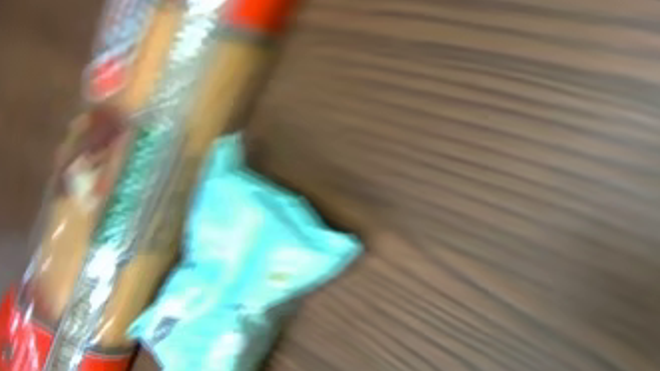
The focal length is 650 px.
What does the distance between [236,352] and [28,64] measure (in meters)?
0.24

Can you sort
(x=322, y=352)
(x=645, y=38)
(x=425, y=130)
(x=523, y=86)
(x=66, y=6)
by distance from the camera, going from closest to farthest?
1. (x=645, y=38)
2. (x=523, y=86)
3. (x=425, y=130)
4. (x=322, y=352)
5. (x=66, y=6)

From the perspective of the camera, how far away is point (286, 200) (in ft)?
0.93

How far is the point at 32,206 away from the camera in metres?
0.42

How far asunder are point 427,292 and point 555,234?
0.06m

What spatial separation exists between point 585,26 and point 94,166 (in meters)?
0.24

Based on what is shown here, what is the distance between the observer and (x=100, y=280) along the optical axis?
1.117 feet

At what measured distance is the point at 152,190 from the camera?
1.059 ft

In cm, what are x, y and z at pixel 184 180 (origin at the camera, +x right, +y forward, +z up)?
(-6.8, 32.2, 0.2)

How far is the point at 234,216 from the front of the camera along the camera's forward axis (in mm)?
293

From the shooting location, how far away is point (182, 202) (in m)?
0.33

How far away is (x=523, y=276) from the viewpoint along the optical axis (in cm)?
25.0

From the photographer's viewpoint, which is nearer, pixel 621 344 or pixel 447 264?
pixel 621 344

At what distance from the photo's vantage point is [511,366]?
25.3 cm

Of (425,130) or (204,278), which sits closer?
(425,130)

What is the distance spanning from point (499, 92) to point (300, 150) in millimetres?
101

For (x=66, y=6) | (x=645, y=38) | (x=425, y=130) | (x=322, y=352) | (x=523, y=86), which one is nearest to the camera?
(x=645, y=38)

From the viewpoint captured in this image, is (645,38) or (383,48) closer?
(645,38)

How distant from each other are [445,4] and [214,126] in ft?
0.40

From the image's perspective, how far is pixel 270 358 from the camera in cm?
32.1

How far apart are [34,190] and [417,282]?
10.37 inches

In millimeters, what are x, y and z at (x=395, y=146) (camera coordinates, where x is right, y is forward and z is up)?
(30, 283, 17)

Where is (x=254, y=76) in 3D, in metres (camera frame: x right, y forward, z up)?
(-0.035, 0.317, 0.052)
